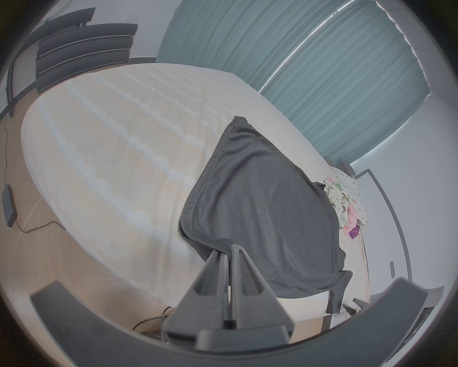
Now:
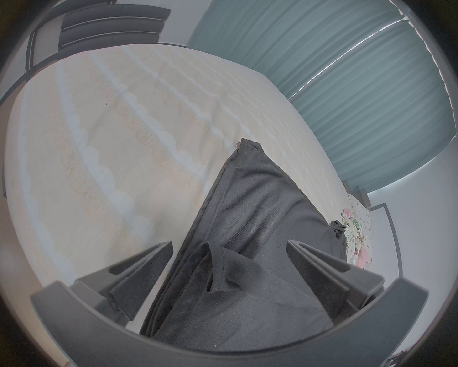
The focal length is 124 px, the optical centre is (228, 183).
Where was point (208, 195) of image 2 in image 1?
[209, 157]
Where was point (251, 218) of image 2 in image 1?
[238, 170]
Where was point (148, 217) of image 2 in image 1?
[178, 168]
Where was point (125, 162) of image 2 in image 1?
[157, 142]
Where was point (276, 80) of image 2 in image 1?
[246, 75]
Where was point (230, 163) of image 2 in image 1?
[221, 139]
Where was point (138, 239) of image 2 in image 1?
[174, 180]
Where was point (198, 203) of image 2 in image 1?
[204, 161]
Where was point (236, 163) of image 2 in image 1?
[225, 138]
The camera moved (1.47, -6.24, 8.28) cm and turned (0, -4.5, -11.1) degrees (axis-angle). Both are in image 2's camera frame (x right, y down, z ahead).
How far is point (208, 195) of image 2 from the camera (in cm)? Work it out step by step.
Same point in image 1: (209, 157)
Lens distortion: small
Without the rotation = (209, 157) rotated by (0, 4.5, 11.1) degrees = (224, 155)
Disparity in y = 155 - 195 = -40 px
Pixels from centre = 155 - 183 = -28 px
Depth = (focal length × move down - pixels from centre × move ahead) / disparity = (124 × (-6.24) - (-28) × 8.28) / (-40) = (-773.76 - (-231.84)) / (-40) = -541.92 / (-40) = 13.5 cm
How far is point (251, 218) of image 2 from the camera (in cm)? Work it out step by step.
Same point in image 1: (238, 170)
Lens distortion: small
Without the rotation = (238, 170) rotated by (0, 4.5, 11.1) degrees = (250, 173)
Disparity in y = 173 - 218 = -45 px
Pixels from centre = 173 - 183 = -10 px
Depth = (focal length × move down - pixels from centre × move ahead) / disparity = (124 × (-6.24) - (-10) × 8.28) / (-45) = (-773.76 - (-82.8)) / (-45) = -690.96 / (-45) = 15.4 cm
